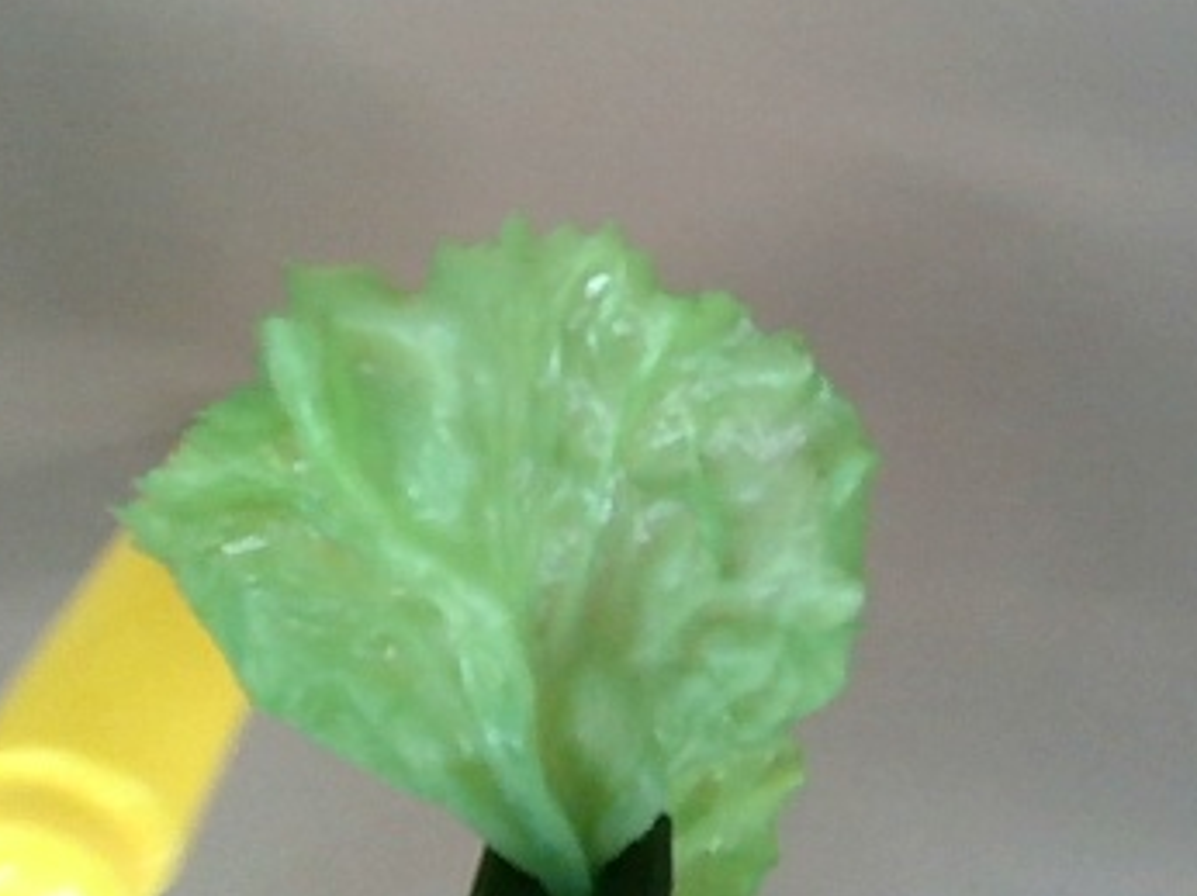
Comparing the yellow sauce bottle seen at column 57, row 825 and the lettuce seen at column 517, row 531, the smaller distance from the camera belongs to the lettuce.
